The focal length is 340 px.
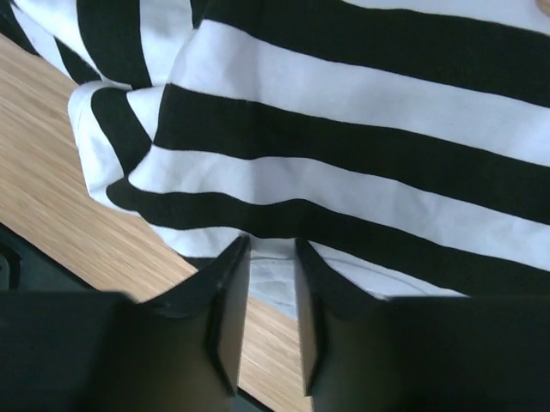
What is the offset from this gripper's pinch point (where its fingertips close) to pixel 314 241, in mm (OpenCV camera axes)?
(21, -1, 13)

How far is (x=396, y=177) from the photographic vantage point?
143 mm

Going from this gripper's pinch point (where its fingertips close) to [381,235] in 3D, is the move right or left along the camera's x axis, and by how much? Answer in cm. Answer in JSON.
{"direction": "right", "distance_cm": 5.1}

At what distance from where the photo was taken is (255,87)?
0.436 ft

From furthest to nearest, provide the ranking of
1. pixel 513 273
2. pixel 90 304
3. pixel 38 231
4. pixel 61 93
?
1. pixel 38 231
2. pixel 61 93
3. pixel 513 273
4. pixel 90 304

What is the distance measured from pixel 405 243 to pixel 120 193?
13.7 cm

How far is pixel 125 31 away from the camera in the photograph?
0.142m

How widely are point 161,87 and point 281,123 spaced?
0.057m

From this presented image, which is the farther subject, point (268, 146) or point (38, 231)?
point (38, 231)

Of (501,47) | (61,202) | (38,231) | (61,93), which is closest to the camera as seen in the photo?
(501,47)

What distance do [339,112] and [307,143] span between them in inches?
0.75

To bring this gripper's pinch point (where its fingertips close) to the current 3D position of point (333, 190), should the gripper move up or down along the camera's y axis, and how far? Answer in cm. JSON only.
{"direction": "up", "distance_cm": 2.5}

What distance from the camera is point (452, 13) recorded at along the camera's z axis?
0.377 ft

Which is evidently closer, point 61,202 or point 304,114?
point 304,114

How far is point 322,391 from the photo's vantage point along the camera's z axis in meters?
0.077

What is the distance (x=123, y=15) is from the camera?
5.54 inches

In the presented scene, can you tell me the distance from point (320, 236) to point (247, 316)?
7.9 cm

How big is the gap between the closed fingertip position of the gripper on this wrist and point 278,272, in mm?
23

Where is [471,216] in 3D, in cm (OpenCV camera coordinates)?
(8.1, 0.5, 13.8)

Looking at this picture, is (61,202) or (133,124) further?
(61,202)

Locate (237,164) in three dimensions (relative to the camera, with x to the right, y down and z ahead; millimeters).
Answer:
(-16, -17, 143)

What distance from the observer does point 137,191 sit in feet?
0.528

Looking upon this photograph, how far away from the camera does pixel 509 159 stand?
0.127m

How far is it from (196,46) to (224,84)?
17 millimetres

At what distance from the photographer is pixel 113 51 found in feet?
0.480

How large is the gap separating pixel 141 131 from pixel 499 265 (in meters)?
0.168

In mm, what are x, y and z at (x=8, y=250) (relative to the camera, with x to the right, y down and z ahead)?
(-208, 35, 258)
